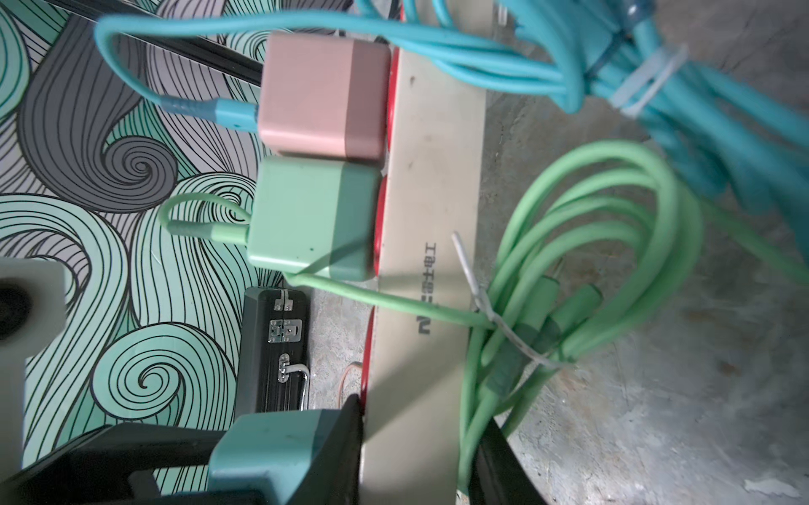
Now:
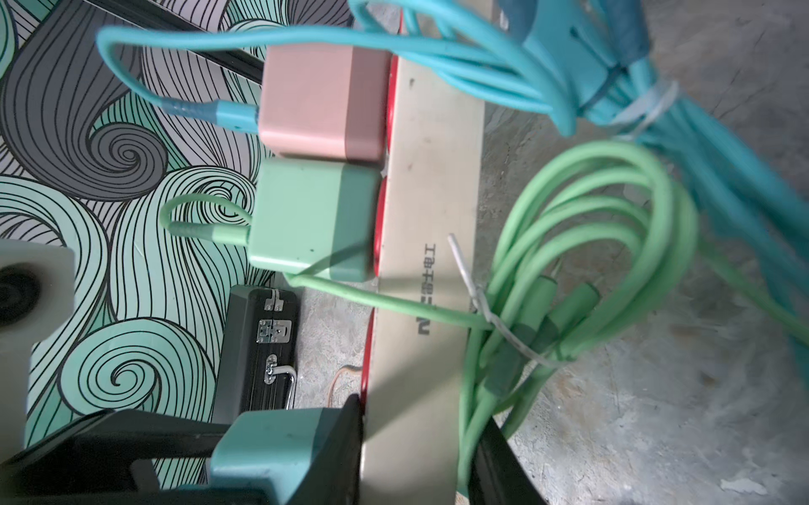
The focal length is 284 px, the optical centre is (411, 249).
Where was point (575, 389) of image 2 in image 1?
[580, 381]
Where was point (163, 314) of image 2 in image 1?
[183, 319]
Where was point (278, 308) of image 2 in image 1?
[288, 308]
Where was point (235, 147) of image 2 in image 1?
[241, 151]
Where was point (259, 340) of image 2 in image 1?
[271, 340]
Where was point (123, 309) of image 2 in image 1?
[145, 315]
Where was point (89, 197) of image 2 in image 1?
[107, 210]
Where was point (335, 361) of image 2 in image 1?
[343, 358]
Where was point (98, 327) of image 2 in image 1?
[124, 333]
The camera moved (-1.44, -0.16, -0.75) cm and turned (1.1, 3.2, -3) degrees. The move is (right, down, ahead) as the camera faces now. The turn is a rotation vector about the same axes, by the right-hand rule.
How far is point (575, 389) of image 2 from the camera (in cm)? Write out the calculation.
In image 1: (580, 381)
Lens distortion: small, but non-square pixels can throw off triangulation
Estimated depth ≈ 14.1 cm
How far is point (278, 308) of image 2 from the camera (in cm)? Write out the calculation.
In image 1: (288, 308)
Lens distortion: small
Without the rotation = (288, 308) rotated by (-1.1, -3.2, 3) degrees = (265, 308)
Shift in x = 265 - 278 = -13 px
Pixels from centre = 265 - 411 = -146 px
Depth = (focal length * move right - pixels from centre * move ahead) / shift = (284 * (-1.44) - (-146) * (-0.75)) / (-13) = (-408.96 - 109.5) / (-13) = -518.46 / (-13) = 39.9 cm
